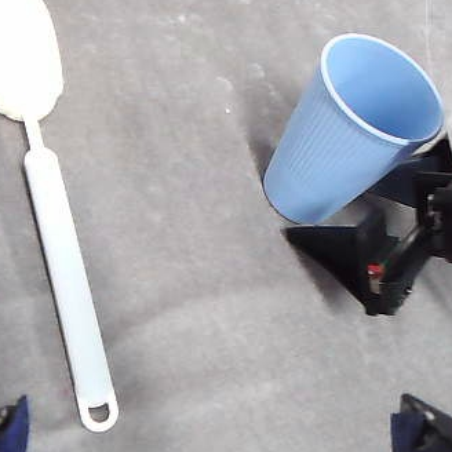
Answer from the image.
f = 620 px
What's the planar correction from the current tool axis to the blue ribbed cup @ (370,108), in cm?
10.2 cm to the right / 4.1 cm up
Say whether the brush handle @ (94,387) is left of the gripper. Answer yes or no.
Yes
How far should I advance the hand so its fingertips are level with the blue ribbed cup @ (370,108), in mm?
Approx. 310 mm
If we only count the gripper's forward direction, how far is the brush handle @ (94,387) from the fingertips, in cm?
Approx. 17.2 cm
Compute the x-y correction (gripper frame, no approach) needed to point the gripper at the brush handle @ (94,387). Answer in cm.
6.2 cm to the left / 8.9 cm down
